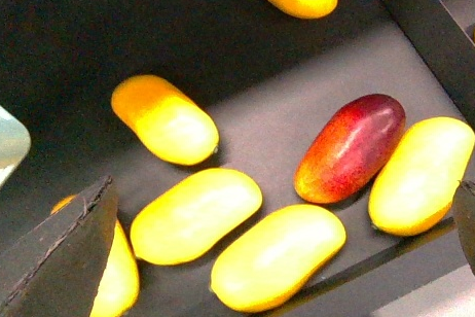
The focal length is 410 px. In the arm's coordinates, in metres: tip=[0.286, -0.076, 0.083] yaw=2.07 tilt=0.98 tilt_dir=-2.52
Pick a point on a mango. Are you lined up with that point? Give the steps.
Mango: at (355, 144)
Going straight down, the gripper lands at: (314, 265)
Gap right in the image ≈ 0.041 m
Gap up in the image ≈ 0.095 m
Image right, in the arm's axes = (cos(yaw), sin(yaw)) = (cos(2.07), sin(2.07)) = (-0.479, 0.878)
Image up, in the arm's axes = (-sin(yaw), cos(yaw)) = (-0.878, -0.479)
Move = gap right · image right + gap up · image up = 0.041 · (-0.479, 0.878) + 0.095 · (-0.878, -0.479) = (-0.103, -0.010) m
Goal = tip + move = (0.286, -0.076) + (-0.103, -0.010) = (0.183, -0.086) m
Distance to move = √((-0.103)² + (-0.010)²) = 0.103 m
Lined up (within 0.02 m)? 0.103 ≥ 0.02, so no
